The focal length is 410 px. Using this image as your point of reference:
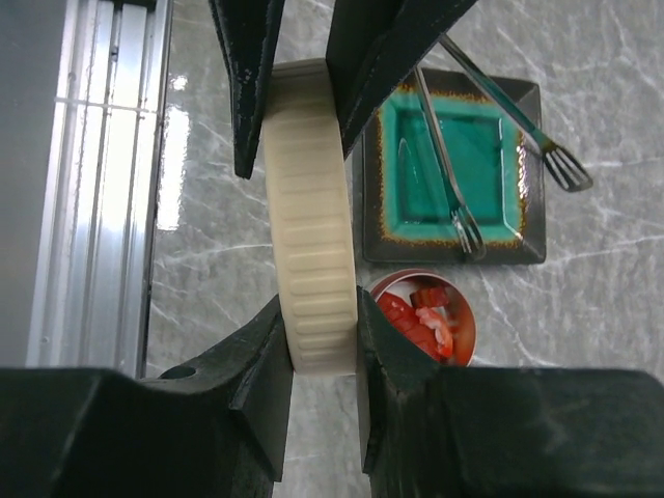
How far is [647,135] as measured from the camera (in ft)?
1.702

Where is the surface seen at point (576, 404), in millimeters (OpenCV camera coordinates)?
(19, 12, 32)

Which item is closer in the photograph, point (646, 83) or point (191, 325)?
point (191, 325)

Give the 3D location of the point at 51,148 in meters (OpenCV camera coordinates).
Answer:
(-0.263, -0.089, 0.368)

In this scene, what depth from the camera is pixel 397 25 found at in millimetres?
87

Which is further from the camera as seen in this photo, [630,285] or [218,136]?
[630,285]

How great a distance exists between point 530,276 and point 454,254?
4.26 inches

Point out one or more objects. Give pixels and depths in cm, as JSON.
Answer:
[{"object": "teal tray", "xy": [446, 250], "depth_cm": 42.3}]

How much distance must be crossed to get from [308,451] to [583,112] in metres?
0.505

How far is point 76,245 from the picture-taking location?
0.365 m

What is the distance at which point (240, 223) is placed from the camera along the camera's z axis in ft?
1.309

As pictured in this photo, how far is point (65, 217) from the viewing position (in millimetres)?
366

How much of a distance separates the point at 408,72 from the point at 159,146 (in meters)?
0.353

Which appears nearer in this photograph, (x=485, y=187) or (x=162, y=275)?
(x=162, y=275)

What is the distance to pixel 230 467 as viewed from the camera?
0.067 metres

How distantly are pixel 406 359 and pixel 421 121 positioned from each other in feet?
1.304

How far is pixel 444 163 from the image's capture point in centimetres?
40.1

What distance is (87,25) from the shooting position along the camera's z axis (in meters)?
0.385
